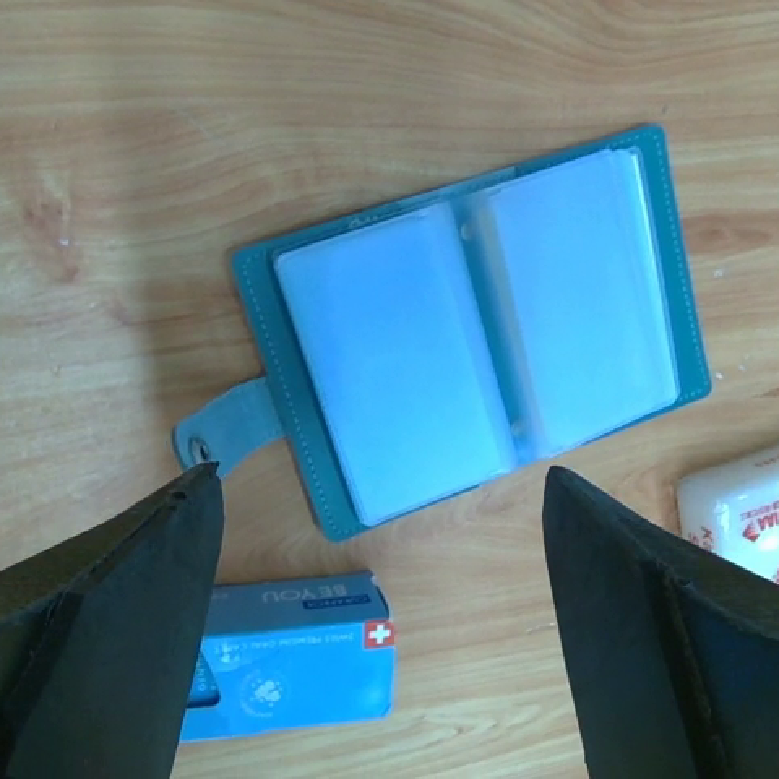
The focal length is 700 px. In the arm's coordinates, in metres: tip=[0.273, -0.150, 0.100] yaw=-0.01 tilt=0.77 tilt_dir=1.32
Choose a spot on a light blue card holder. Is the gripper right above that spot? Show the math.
Light blue card holder: at (473, 315)
Where the gripper would land: (324, 413)
Offset right in the picture ~ 0.050 m
Offset up in the picture ~ 0.031 m
Picture right, in the arm's axes = (cos(yaw), sin(yaw)) = (cos(-0.01), sin(-0.01)) = (1.000, -0.010)
Picture up, in the arm's axes = (-sin(yaw), cos(yaw)) = (0.010, 1.000)
Move = offset right * picture right + offset up * picture up = 0.050 * (1.000, -0.010) + 0.031 * (0.010, 1.000) = (0.050, 0.030) m
Target = tip + move = (0.273, -0.150) + (0.050, 0.030) = (0.323, -0.120) m
Length of the move = sqrt(0.050**2 + 0.030**2) = 0.058 m
Lined up (within 0.02 m)? 0.058 >= 0.02, so no
